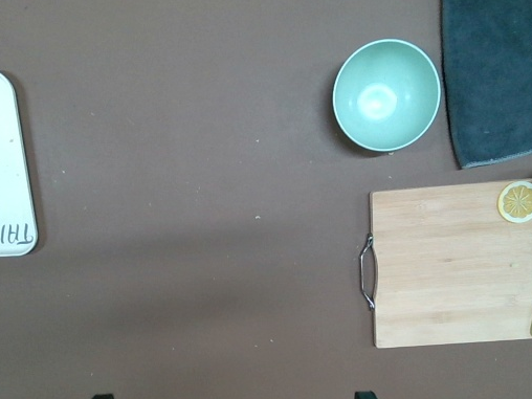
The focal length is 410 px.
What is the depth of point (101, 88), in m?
0.563
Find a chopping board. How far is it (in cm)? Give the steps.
Location: (460, 268)
Endpoints: (481, 183), (487, 340)
Size in the image = sqrt((487 - 481)^2 + (340 - 183)^2) = 157 px
Real size ≈ 23.5 cm
Depth = focal length * real size / size in the image = 410 * 23.5 / 157 = 61.4 cm
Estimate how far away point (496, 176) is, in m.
0.569
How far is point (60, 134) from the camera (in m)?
0.577
